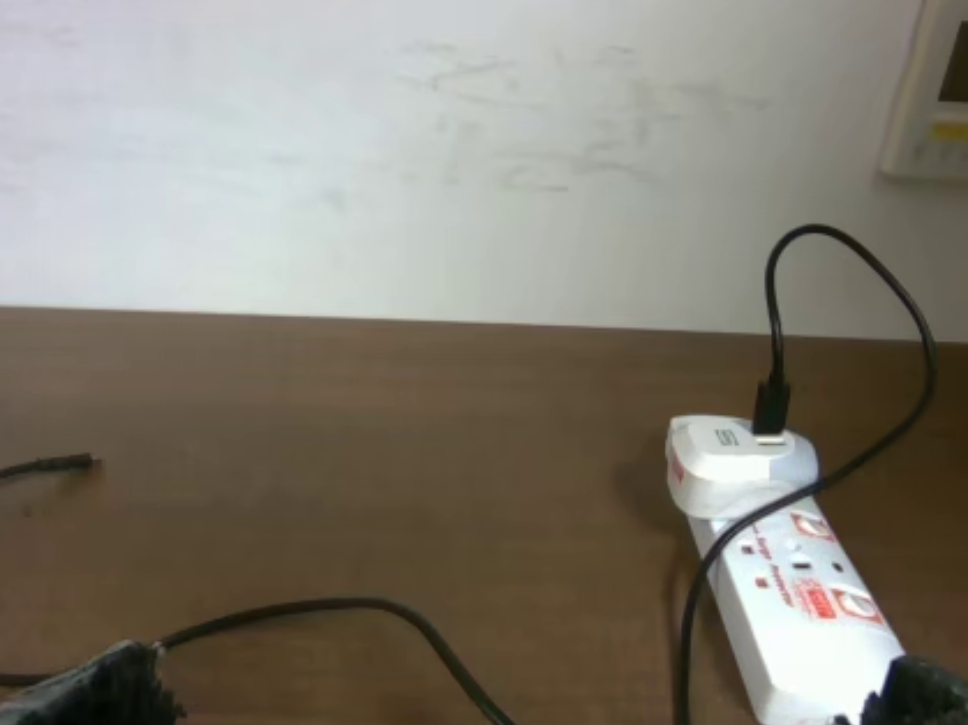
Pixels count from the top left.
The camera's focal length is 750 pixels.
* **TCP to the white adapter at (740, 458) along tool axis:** 25 centimetres.
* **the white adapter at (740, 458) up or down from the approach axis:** Down.
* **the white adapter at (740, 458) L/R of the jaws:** Right.
